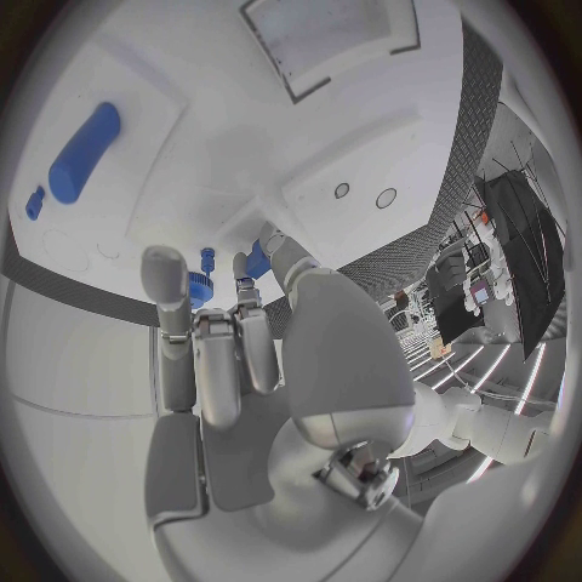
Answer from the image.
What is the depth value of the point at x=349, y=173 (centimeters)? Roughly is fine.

about 10 centimeters

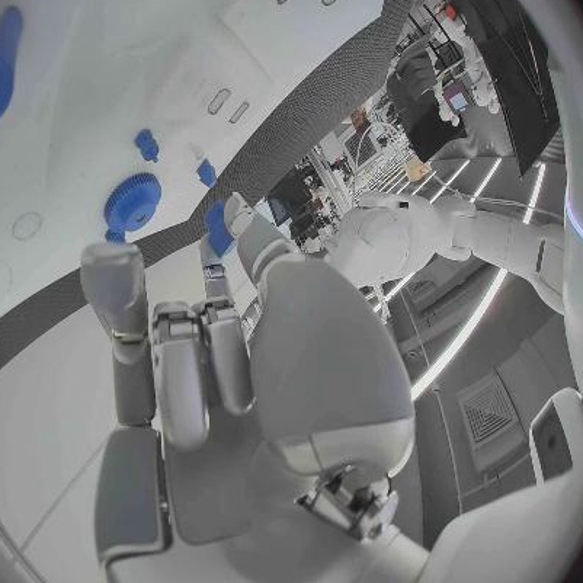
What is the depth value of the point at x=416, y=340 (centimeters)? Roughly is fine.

about 276 centimeters

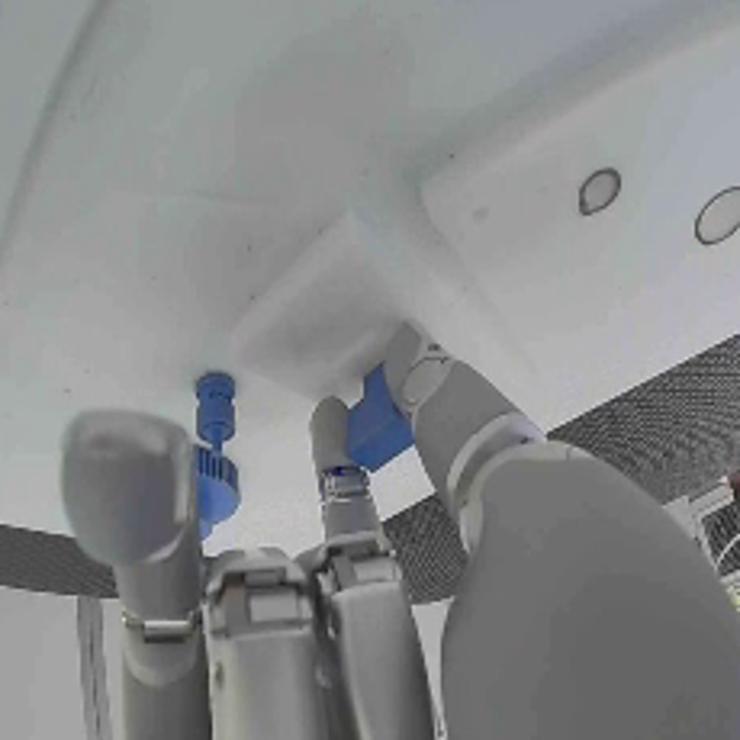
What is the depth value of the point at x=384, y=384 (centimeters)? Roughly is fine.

about 15 centimeters

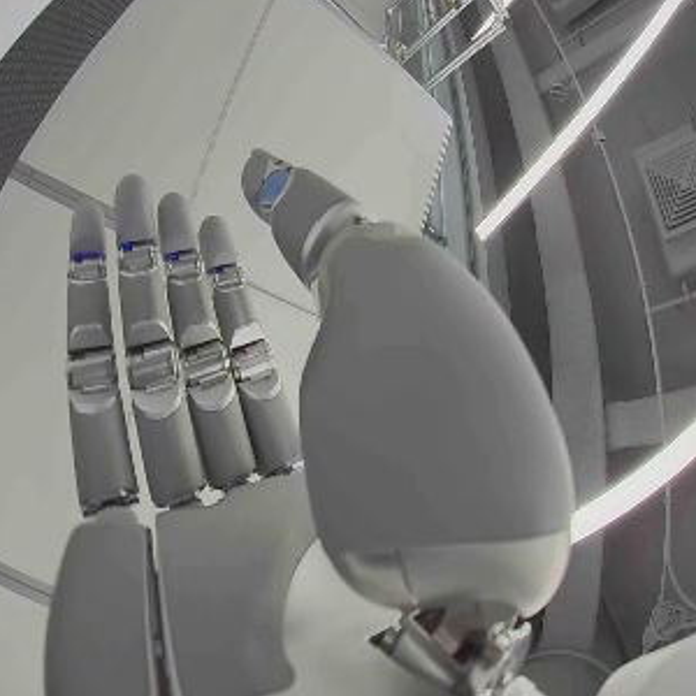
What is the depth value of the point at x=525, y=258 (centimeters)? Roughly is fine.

about 222 centimeters

